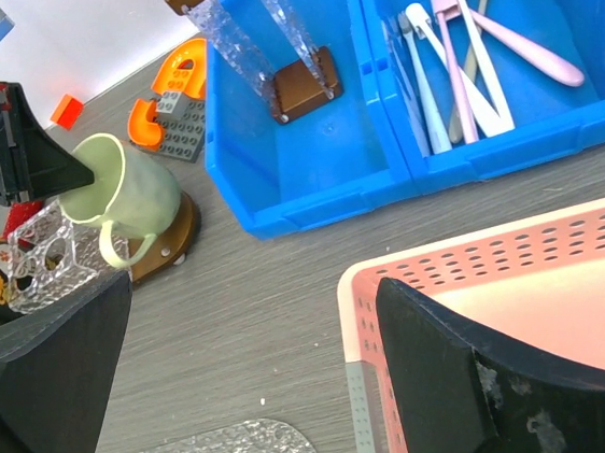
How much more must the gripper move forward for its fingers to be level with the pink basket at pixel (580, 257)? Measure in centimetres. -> 10.6
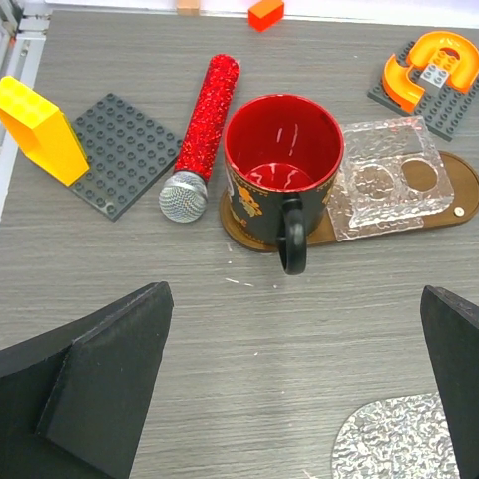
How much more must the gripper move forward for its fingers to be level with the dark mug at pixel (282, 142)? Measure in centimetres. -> 27.7
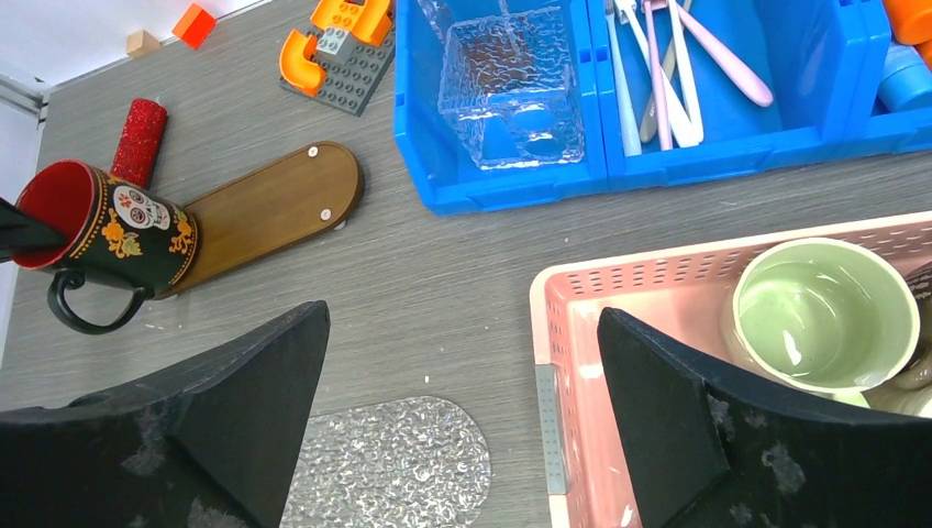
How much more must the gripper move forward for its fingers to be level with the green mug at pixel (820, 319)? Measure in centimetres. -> 10.0
